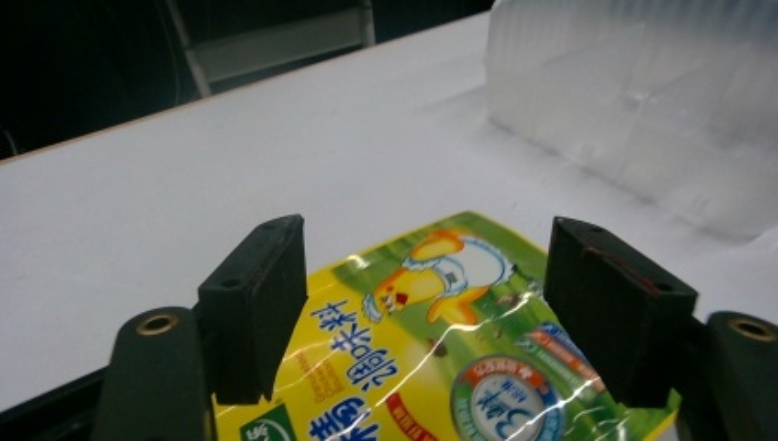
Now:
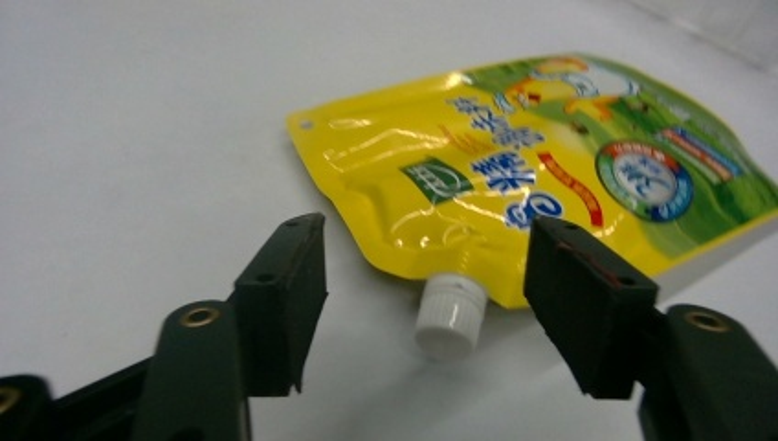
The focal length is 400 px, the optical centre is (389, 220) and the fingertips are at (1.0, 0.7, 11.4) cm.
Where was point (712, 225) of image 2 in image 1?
out of view
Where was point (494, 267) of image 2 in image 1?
out of view
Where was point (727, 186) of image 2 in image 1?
[603, 400]
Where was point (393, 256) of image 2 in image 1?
out of view
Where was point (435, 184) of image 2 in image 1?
out of view
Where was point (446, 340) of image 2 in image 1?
out of view
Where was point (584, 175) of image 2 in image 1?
[436, 422]
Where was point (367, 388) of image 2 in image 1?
out of view
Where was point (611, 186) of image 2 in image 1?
[468, 433]
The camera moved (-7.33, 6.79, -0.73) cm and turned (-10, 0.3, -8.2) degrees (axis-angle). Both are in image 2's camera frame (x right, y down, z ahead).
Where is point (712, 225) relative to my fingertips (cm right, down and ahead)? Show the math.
Match in image 1: out of view, so can't triangulate
Depth ≈ 16.2 cm
Right of the camera ≈ 13.3 cm
Down from the camera ≈ 0.2 cm
From the fingertips = (right, down, depth) − fingertips = (13.3, 0.2, 16.2) − (1.0, 0.7, 11.4) = (12.3, -0.5, 4.8) cm
Between the fingers? no
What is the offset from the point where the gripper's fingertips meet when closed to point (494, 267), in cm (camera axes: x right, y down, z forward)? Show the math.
Match in image 1: out of view, so can't triangulate
Depth ≈ 14.1 cm
Right of the camera = (x − centre x) × depth / focal length = (494 − 389) × 14.1 / 400 = 3.7 cm
Down from the camera = (y − centre y) × depth / focal length = (267 − 220) × 14.1 / 400 = 1.7 cm
From the fingertips = (right, down, depth) − fingertips = (3.7, 1.7, 14.1) − (1.0, 0.7, 11.4) = (2.7, 1.0, 2.7) cm
Between the fingers? no
